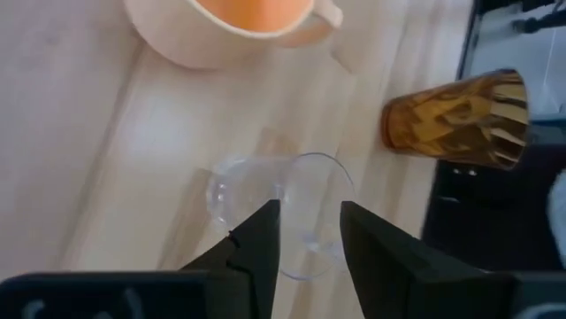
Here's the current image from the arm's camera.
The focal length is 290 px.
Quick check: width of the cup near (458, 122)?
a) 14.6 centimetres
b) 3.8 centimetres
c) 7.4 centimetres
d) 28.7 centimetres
c
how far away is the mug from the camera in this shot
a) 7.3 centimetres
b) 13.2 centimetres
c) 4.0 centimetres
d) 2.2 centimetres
b
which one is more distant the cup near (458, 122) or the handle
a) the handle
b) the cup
b
